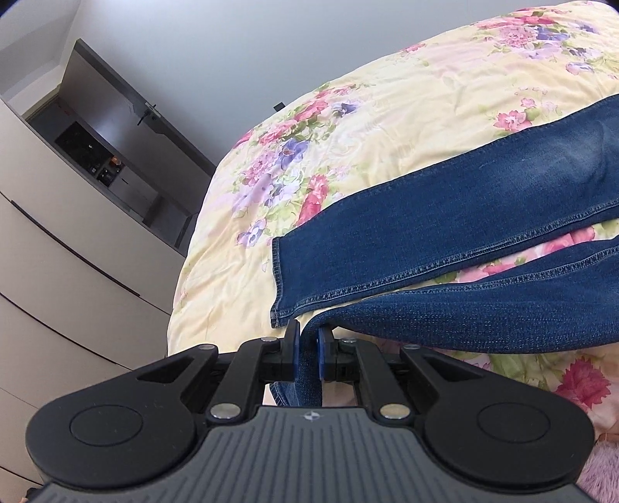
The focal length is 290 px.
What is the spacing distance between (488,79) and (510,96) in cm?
8.6

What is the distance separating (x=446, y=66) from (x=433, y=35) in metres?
1.291

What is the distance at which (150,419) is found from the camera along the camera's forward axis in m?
0.051

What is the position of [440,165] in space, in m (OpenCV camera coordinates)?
(0.192, -0.137, 0.379)

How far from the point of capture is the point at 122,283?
1365 mm

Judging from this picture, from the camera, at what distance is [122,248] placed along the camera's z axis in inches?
55.95

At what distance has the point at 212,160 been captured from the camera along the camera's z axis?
2339 millimetres

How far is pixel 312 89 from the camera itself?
1764 millimetres

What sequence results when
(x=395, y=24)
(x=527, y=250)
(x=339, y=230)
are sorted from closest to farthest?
(x=527, y=250)
(x=339, y=230)
(x=395, y=24)

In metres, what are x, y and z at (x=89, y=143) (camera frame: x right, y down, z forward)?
(-3.452, -1.800, 3.250)

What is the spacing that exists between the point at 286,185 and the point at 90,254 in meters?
1.315

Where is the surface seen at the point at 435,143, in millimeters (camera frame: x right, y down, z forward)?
(203, -187, 412)

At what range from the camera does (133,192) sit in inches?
139.97

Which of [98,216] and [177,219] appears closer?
[98,216]

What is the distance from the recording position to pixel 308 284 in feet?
1.289

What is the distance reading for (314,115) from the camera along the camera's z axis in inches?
27.59

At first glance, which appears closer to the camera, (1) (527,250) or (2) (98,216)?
(1) (527,250)

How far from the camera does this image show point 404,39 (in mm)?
1355

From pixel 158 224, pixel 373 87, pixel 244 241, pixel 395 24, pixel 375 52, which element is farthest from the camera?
pixel 158 224

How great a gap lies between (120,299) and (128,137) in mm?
1438

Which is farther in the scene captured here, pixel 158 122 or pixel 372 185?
pixel 158 122

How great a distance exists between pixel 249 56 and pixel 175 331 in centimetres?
187.8

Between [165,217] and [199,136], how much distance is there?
158.0 centimetres
